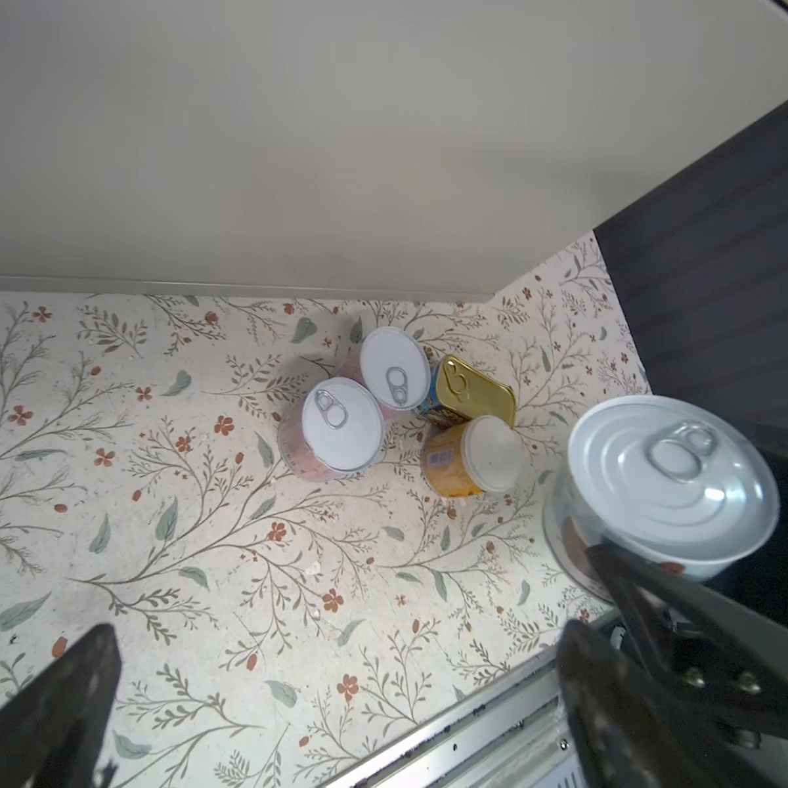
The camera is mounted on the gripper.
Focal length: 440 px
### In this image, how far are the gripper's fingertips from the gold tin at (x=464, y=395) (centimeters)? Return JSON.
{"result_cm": 37.7}

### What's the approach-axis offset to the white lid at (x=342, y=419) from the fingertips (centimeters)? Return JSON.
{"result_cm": 25.6}

